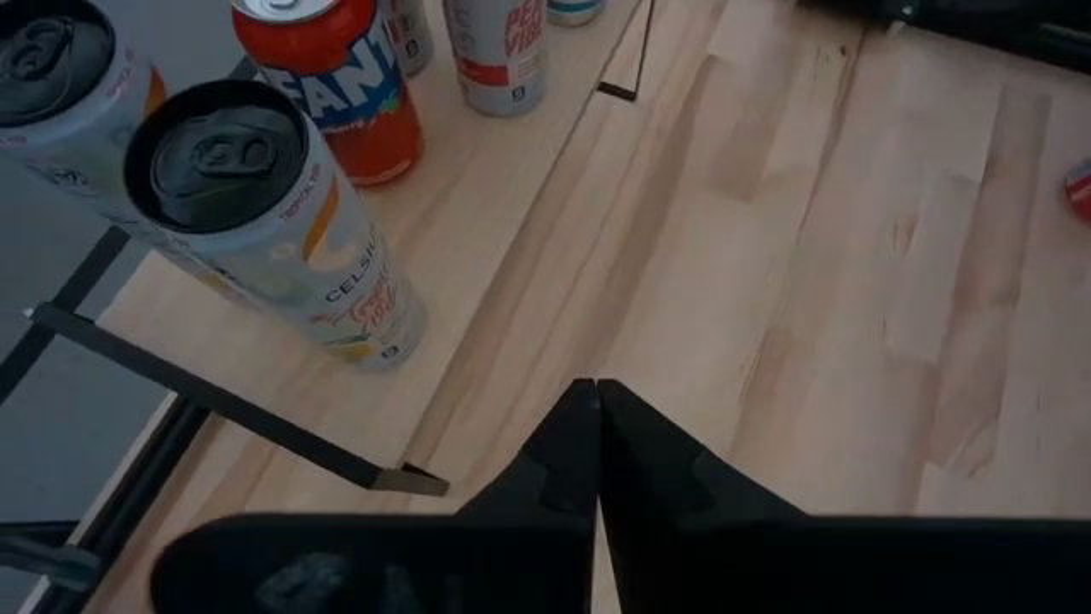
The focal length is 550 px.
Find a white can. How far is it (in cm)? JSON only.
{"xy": [495, 26], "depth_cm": 28.4}
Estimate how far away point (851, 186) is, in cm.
50.0
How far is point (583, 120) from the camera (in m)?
0.530
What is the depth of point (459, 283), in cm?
31.5
